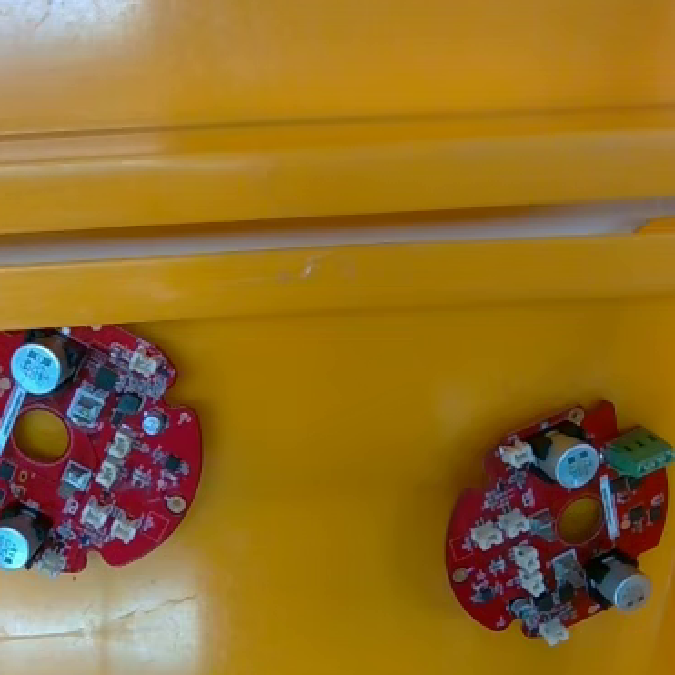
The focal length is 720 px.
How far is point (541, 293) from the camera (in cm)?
17.0
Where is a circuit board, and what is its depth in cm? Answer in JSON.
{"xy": [508, 550], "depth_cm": 25.8}
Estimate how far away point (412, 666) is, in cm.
29.7
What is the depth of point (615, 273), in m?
0.17
